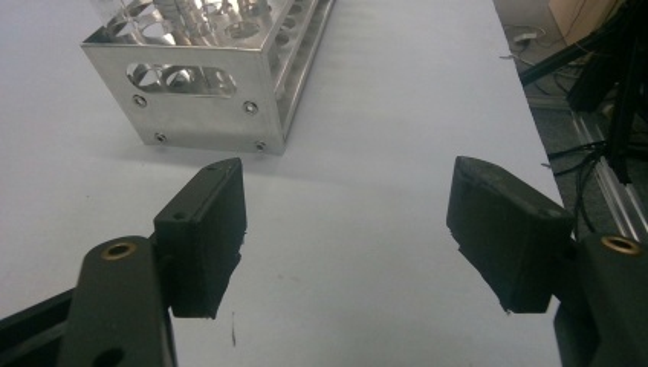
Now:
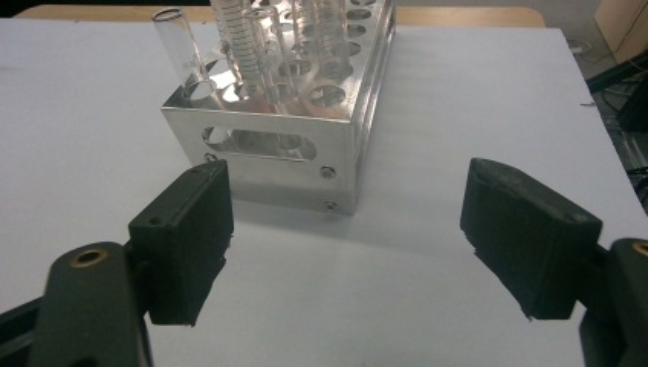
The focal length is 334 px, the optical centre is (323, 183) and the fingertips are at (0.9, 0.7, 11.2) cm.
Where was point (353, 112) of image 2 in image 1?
[266, 43]
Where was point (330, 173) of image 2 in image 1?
[253, 108]
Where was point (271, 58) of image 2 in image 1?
[193, 0]
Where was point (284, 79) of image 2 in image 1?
[204, 18]
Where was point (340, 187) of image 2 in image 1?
[264, 123]
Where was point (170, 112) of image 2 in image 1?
[90, 48]
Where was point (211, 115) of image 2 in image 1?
[131, 50]
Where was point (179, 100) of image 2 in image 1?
[99, 37]
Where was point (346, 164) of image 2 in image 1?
[265, 97]
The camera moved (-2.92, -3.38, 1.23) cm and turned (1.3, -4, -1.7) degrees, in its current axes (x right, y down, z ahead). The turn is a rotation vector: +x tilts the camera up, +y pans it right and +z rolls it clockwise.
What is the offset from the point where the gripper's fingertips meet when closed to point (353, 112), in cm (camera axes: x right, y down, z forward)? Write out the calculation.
In image 1: (266, 43)
Lens distortion: small
With the camera's turn undone = (266, 43) rotated by (-1.3, 4, 1.7) degrees = (294, 52)
Shift in y = 52 - 112 = -60 px
Pixels from centre = 52 - 183 = -131 px
Depth = (focal length × move down - pixels from centre × move ahead) / shift = (334 × (-3.38) - (-131) × 1.23) / (-60) = (-1128.92 - (-161.13)) / (-60) = -967.79 / (-60) = 16.1 cm
Right of the camera = (x - centre x) × depth / focal length = (353 - 323) × 16.1 / 334 = 1.4 cm
Down from the camera = (y - centre y) × depth / focal length = (112 - 183) × 16.1 / 334 = -3.4 cm
From the fingertips = (right, down, depth) - fingertips = (1.4, -3.4, 16.1) - (0.9, 0.7, 11.2) = (0.5, -4.1, 4.9) cm
Between the fingers? no
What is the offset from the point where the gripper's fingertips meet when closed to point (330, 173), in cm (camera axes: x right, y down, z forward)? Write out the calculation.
In image 1: (253, 108)
Lens distortion: small
With the camera's turn undone = (253, 108) rotated by (-1.3, 4, 1.7) degrees = (279, 115)
Shift in y = 115 - 173 = -58 px
Pixels from centre = 115 - 183 = -68 px
Depth = (focal length × move down - pixels from centre × move ahead) / shift = (334 × (-3.38) - (-68) × 1.23) / (-58) = (-1128.92 - (-83.64)) / (-58) = -1045.28 / (-58) = 18.0 cm
Right of the camera = (x - centre x) × depth / focal length = (330 - 323) × 18.0 / 334 = 0.4 cm
Down from the camera = (y - centre y) × depth / focal length = (173 - 183) × 18.0 / 334 = -0.5 cm
From the fingertips = (right, down, depth) - fingertips = (0.4, -0.5, 18.0) - (0.9, 0.7, 11.2) = (-0.5, -1.2, 6.8) cm
Between the fingers? no
